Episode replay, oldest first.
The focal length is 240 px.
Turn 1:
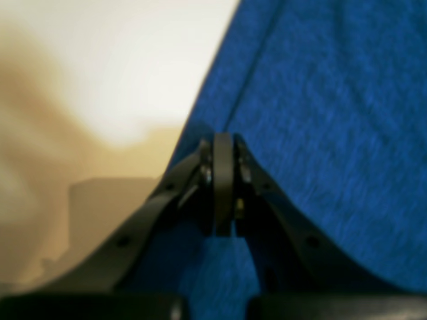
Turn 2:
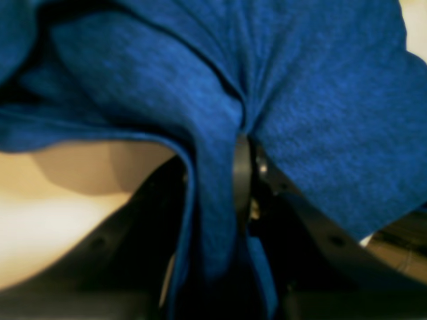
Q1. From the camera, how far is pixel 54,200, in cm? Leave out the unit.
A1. 12.2

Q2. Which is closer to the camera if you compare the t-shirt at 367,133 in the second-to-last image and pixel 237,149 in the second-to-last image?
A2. pixel 237,149 in the second-to-last image

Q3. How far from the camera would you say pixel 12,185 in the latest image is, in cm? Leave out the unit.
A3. 11.8

